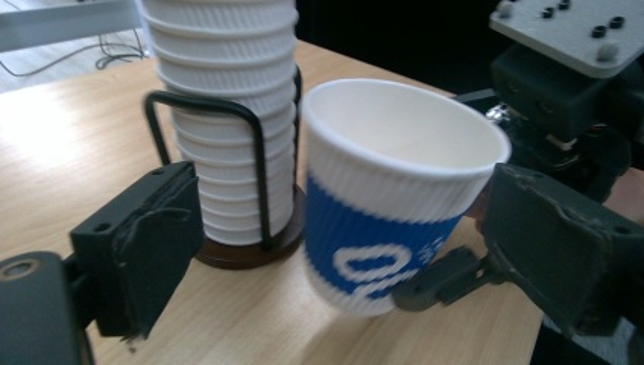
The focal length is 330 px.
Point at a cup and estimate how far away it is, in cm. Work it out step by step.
Pixel: (407, 149)
Endpoints: (306, 261), (432, 91)
Apparent span = √((432 - 306)² + (261 - 91)²) = 212 px
True span ≈ 9.8 cm
Distance from the camera = focal length · true span / apparent span = 330 · 9.8 / 212 = 15.3 cm
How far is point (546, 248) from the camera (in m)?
0.072
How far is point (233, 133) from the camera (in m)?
0.183
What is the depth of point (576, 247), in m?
0.065
